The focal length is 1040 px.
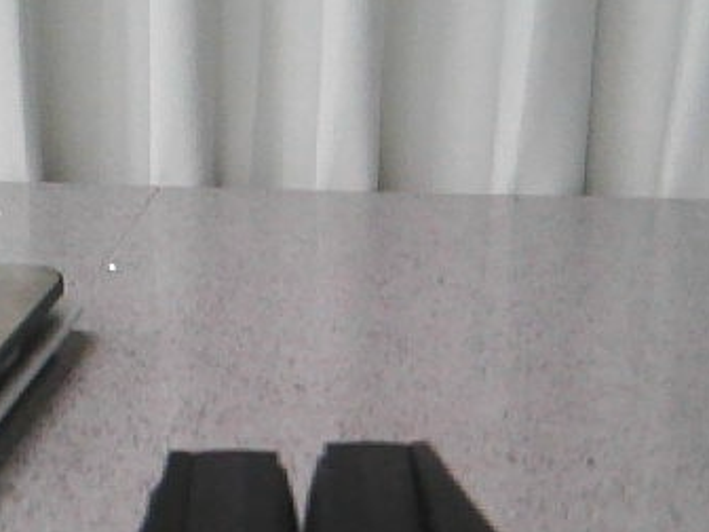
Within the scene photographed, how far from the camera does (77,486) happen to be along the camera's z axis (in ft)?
1.21

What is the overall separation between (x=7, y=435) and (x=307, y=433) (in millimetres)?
118

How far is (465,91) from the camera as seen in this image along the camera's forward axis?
79.6 centimetres

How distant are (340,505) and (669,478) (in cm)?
32.5

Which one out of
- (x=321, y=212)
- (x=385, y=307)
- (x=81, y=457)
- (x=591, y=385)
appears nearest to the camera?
(x=81, y=457)

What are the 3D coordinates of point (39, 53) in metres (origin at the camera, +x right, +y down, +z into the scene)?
(-0.241, -0.162, 0.777)

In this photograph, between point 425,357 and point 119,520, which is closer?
point 119,520

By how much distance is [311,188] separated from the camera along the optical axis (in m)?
0.81

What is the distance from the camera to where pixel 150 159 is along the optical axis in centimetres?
80.1

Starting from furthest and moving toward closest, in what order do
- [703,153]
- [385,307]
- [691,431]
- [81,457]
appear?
1. [703,153]
2. [385,307]
3. [691,431]
4. [81,457]

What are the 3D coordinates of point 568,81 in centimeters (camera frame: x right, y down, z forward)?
(15.8, -13.7, 78.5)

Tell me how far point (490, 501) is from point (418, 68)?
1.562ft

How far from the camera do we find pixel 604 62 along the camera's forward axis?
2.607 ft

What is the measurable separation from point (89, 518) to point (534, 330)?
26.5cm

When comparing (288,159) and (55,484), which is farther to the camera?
(288,159)

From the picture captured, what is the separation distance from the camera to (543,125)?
79.4 cm

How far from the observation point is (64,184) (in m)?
0.79

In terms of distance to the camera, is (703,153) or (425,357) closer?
(425,357)

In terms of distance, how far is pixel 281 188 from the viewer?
0.80 m

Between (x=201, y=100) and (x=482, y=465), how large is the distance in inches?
18.32

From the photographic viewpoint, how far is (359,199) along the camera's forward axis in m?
0.78

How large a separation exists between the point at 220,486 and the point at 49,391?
362mm

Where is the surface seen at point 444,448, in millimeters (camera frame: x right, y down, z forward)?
(35, 71, 412)
